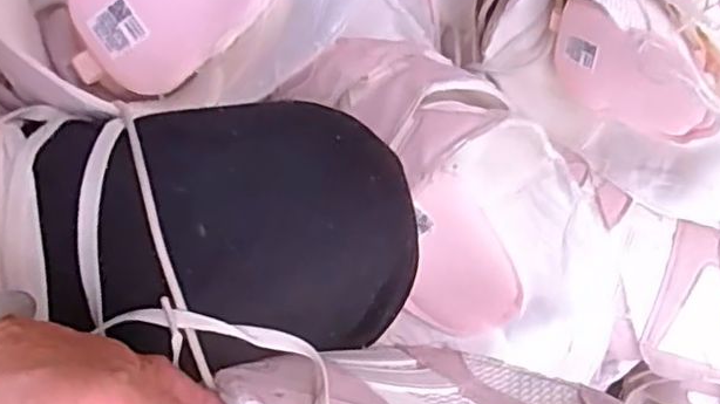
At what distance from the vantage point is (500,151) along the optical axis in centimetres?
48.1

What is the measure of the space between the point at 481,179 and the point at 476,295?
0.080 metres

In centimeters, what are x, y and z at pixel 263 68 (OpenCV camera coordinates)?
(-4.9, -6.8, 38.5)

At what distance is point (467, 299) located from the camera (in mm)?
491

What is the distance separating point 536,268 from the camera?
1.599 ft

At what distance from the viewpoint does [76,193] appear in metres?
0.324

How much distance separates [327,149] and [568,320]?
0.827 ft

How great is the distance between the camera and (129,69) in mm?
412

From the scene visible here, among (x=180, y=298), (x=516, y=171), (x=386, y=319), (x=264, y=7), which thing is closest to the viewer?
(x=180, y=298)

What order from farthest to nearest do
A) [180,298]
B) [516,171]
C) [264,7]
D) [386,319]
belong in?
[516,171] → [264,7] → [386,319] → [180,298]

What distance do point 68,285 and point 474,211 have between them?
0.841 ft

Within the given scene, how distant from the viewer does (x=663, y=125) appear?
0.485m

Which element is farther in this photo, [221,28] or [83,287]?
[221,28]

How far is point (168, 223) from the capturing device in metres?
0.317

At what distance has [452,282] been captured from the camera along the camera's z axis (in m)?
0.486

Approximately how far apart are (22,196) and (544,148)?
0.302 meters

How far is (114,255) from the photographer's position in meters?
0.322

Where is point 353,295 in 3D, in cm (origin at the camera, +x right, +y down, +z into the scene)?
(-0.2, 4.3, 32.4)

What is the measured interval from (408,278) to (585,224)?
6.78 inches

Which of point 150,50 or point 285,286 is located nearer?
point 285,286

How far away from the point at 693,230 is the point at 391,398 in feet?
0.934

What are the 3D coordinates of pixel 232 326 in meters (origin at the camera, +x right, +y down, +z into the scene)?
(-0.055, 0.055, 0.314)
